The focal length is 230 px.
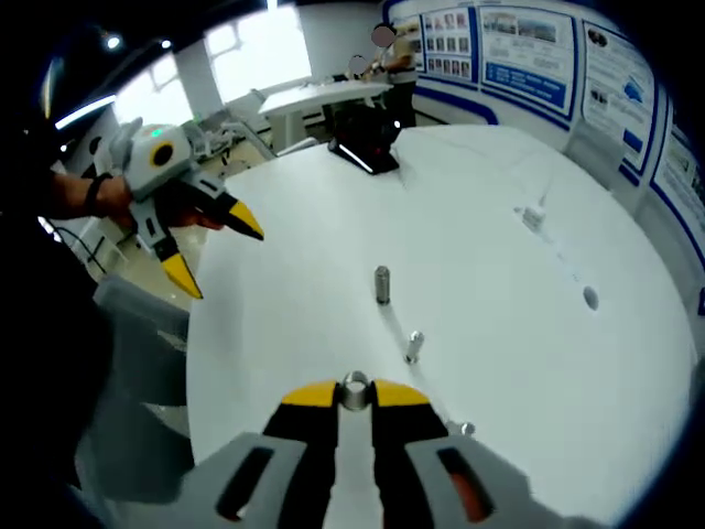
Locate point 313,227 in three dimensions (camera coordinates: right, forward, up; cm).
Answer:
(-7.0, 36.9, 7.5)

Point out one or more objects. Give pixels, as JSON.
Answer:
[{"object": "spring", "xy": [355, 384]}]

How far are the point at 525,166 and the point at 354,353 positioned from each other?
24.65 inches

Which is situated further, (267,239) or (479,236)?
(267,239)

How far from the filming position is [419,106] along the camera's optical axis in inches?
115.44

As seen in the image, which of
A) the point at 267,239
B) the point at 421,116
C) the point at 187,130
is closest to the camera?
the point at 267,239

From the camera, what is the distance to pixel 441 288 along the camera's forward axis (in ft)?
0.89

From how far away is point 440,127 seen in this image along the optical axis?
24.96 inches

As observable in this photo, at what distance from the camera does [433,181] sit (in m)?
0.42

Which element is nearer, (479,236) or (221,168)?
(479,236)

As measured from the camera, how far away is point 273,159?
643 millimetres

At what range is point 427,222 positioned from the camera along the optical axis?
1.131 feet

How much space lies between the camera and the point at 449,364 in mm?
213

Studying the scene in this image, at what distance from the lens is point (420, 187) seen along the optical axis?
0.41 metres

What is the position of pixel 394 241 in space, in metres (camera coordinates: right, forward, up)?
(0.055, 0.327, 0.045)

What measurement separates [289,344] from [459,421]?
203 millimetres

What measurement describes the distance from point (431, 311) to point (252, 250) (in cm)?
28.8

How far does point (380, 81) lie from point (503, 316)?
2.36m
